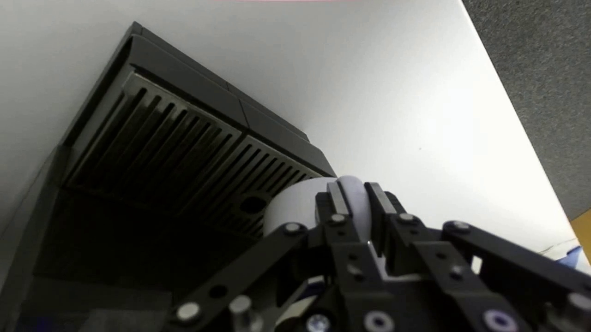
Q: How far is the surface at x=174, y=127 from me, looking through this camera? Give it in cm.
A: 17.6
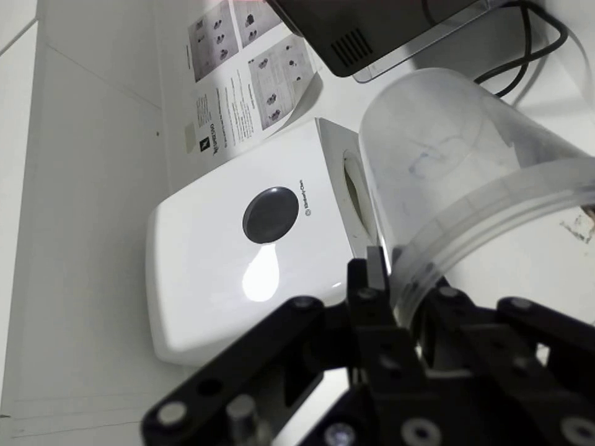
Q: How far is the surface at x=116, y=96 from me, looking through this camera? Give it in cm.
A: 81.3
